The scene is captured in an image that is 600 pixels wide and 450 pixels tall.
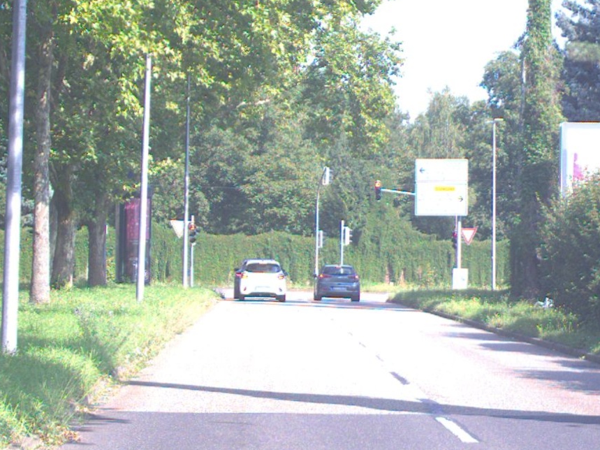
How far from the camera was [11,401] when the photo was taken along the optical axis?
1887cm

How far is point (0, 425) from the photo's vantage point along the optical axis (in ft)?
56.0

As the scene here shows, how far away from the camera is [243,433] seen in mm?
20676

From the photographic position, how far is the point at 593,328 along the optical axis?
1896 inches

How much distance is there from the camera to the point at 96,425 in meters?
21.7

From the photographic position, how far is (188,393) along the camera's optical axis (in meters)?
26.4

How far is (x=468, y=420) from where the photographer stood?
22.8 meters

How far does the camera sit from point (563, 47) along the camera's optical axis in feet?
236

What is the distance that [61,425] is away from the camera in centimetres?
1937

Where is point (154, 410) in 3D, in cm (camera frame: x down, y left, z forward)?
(183, 144, 2375)
